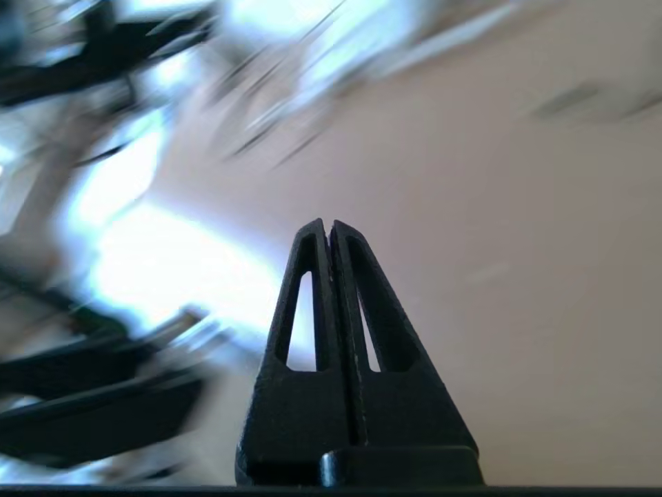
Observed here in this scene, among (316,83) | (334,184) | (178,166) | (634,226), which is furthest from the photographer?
(178,166)

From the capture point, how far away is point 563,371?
371 millimetres

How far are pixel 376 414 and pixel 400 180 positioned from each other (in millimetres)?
511

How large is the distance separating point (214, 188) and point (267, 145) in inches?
6.54

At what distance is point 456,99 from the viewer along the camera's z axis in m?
0.558

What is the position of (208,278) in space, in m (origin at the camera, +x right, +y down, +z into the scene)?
(-0.224, 0.054, 0.794)

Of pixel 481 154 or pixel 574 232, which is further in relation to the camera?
pixel 481 154

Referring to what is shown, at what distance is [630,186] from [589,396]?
0.177m

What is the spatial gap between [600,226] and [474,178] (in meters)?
0.136

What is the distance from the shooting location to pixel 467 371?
419 mm

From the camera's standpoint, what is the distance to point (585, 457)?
340 mm

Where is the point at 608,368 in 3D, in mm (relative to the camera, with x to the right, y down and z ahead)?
(206, 90, 354)

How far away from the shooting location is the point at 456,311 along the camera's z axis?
0.449 metres

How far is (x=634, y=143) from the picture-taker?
1.338ft

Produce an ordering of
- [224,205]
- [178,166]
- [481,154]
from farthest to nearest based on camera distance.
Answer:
[178,166] > [224,205] > [481,154]

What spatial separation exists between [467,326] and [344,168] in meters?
0.305

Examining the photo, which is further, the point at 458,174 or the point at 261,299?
the point at 261,299

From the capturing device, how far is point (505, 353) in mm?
404

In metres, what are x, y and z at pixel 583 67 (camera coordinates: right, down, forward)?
(0.248, -0.179, 0.468)

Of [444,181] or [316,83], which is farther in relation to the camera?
[316,83]

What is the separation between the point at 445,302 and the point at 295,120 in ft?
1.544

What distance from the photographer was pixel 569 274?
398mm

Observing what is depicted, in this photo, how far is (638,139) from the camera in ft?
1.338
